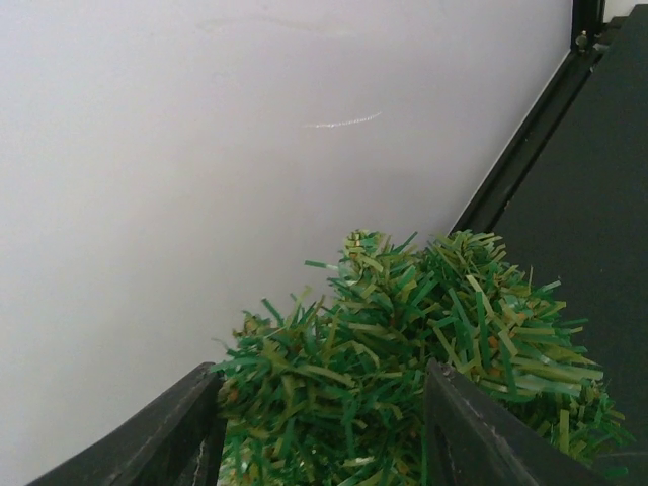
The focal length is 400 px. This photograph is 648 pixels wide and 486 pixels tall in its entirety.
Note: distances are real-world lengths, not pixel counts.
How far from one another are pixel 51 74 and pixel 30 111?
1.8 cm

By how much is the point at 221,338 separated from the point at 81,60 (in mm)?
197

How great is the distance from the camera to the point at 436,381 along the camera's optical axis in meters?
0.084

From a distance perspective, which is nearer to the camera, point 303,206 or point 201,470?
point 201,470

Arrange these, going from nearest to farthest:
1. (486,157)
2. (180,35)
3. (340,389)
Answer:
1. (340,389)
2. (180,35)
3. (486,157)

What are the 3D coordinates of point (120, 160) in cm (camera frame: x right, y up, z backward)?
(-10.5, 4.4, -20.2)

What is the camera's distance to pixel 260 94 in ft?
0.801

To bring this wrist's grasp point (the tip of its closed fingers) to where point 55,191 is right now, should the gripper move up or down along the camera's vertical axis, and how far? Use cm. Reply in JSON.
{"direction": "up", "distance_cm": 5.9}

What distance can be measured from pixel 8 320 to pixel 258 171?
15.8cm

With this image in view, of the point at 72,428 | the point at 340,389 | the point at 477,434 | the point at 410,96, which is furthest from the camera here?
the point at 410,96

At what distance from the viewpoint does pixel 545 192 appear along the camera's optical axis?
421 millimetres

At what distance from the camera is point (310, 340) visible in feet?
0.335

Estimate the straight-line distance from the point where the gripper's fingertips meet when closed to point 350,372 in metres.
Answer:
0.009

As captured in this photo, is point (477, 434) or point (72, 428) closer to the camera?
point (477, 434)

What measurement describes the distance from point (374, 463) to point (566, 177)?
1.373ft

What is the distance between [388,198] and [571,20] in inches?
16.05

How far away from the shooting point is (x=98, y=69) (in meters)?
0.181

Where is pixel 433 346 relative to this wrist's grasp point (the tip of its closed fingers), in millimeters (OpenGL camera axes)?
(32, 3, -22)

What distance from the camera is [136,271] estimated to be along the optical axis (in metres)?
0.230

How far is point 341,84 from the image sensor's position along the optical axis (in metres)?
0.287

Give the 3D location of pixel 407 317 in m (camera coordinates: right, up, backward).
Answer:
(0.025, -0.022, -0.122)

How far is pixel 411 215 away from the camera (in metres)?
0.422

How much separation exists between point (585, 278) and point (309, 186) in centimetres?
26.7

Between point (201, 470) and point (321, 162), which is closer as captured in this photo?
point (201, 470)

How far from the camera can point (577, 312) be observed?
0.347 meters

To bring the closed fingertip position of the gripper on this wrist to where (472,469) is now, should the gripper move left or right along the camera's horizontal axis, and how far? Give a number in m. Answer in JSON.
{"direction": "right", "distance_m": 0.024}

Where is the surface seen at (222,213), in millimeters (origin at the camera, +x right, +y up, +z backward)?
(-67, 21, -257)
